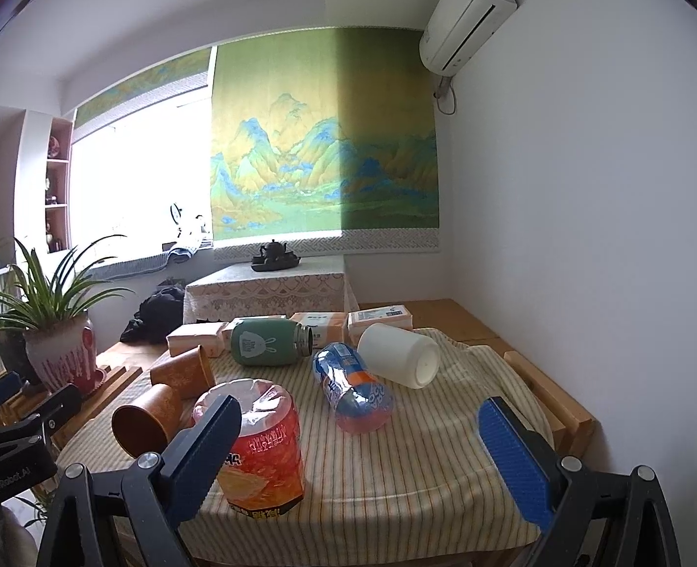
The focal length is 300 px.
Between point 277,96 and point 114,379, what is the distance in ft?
6.104

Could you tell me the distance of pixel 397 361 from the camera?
1.206 feet

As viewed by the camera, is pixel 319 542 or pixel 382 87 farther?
pixel 382 87

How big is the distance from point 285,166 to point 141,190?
172.0 centimetres

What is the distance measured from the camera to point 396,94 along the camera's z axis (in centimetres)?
168.5

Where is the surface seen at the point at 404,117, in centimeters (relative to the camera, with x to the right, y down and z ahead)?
(35.0, -108.1, 172.5)

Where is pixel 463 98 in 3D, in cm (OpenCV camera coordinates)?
(65.2, -109.8, 143.9)

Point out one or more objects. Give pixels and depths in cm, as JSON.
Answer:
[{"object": "red snack canister", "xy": [262, 451], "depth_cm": 17.6}, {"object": "white cup", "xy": [399, 355], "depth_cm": 36.9}, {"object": "crumpled plastic bottle", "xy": [355, 389], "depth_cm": 29.1}, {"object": "green flask", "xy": [267, 343], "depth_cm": 44.3}]

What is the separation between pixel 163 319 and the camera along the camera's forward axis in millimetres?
1360

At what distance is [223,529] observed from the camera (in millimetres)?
186

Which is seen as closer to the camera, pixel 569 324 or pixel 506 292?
pixel 569 324

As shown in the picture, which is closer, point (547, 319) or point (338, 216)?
point (547, 319)

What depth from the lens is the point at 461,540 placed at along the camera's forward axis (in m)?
0.177

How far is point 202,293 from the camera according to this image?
1.216 metres

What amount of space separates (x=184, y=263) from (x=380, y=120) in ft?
5.244

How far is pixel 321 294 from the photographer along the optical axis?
1213 mm

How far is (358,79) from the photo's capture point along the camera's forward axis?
5.436ft

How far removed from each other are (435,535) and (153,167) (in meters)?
3.170
